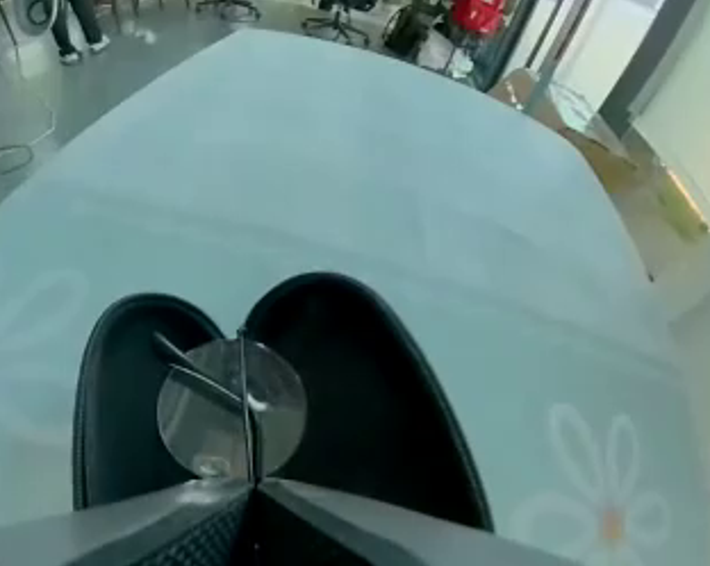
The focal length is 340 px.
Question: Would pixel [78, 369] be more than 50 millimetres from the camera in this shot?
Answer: Yes

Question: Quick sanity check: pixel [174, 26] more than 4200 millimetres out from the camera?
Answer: No

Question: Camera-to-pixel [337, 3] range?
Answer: Approx. 2780 millimetres

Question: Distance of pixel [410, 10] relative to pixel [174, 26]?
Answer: Approx. 2060 millimetres

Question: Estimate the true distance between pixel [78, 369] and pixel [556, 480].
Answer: Approx. 259 millimetres

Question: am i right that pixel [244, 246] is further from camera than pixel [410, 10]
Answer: No

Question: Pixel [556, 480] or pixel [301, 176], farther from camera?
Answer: Pixel [301, 176]

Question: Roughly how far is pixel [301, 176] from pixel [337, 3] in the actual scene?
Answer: Approx. 3565 millimetres

